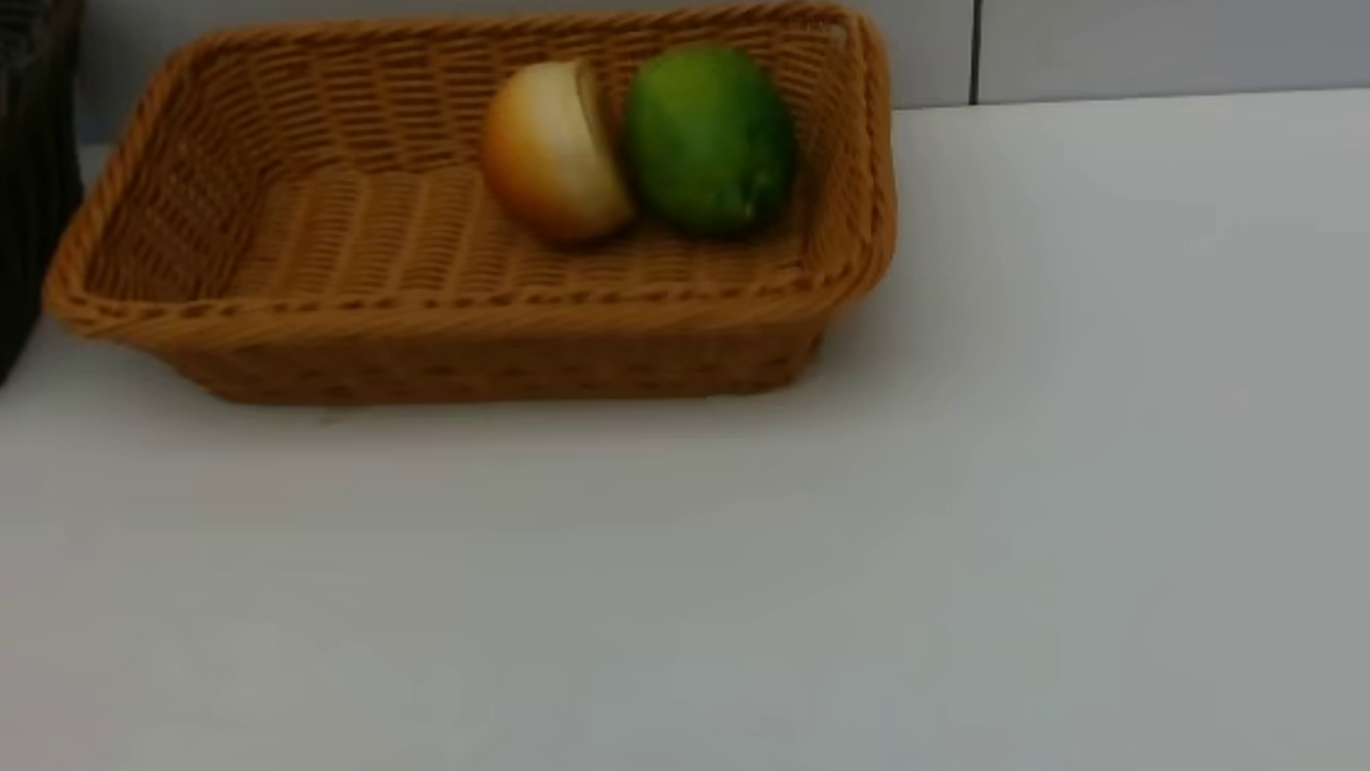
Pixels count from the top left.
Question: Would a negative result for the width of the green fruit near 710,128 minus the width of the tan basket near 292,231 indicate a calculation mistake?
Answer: no

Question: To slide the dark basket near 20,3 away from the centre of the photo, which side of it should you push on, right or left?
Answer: right

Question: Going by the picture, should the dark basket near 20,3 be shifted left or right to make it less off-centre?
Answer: right

